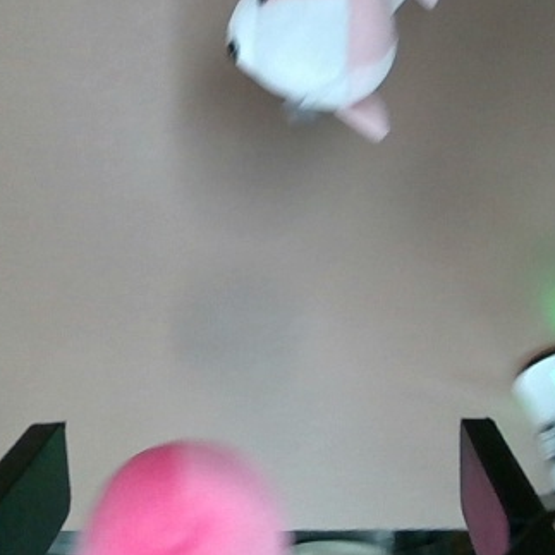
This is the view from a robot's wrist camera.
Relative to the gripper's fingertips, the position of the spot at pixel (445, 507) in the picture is lower.
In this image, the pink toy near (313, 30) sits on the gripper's right.
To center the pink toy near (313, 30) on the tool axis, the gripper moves 1.7 centimeters to the right and 13.0 centimeters up.
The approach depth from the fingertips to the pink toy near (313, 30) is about 28.4 centimeters.
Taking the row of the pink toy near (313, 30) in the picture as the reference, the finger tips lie below it.
